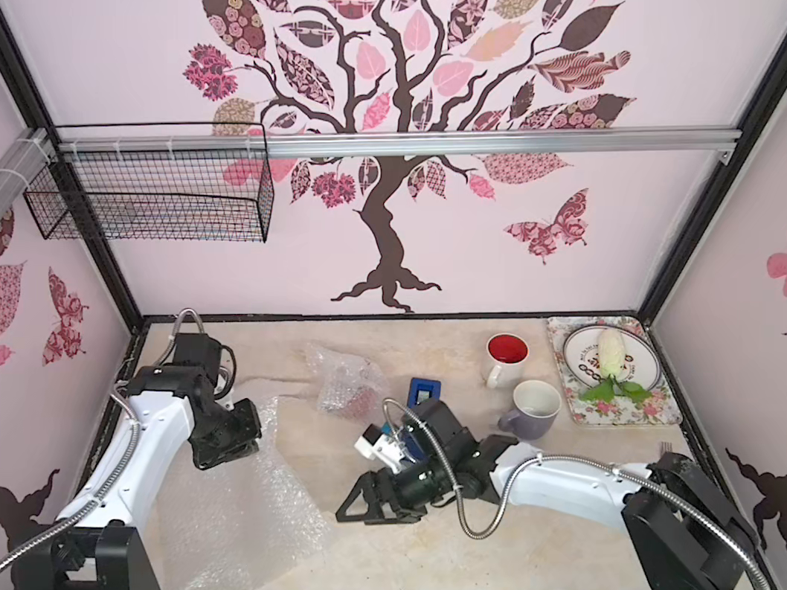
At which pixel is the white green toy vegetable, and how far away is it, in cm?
(611, 346), 112.7 cm
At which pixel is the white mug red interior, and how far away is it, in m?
(506, 354), 1.075 m
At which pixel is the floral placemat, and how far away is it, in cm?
(660, 406), 107.1 cm
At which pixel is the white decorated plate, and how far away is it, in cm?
(643, 364), 112.9 cm
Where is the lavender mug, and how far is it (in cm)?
(535, 405), 104.7 cm
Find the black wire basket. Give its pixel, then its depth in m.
(215, 183), 0.966 m
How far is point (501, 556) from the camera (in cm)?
88.5
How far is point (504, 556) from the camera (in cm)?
88.5
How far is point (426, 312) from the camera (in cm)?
125.0
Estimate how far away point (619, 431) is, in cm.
104.3
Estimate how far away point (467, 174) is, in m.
1.023
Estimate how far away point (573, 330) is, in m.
1.179
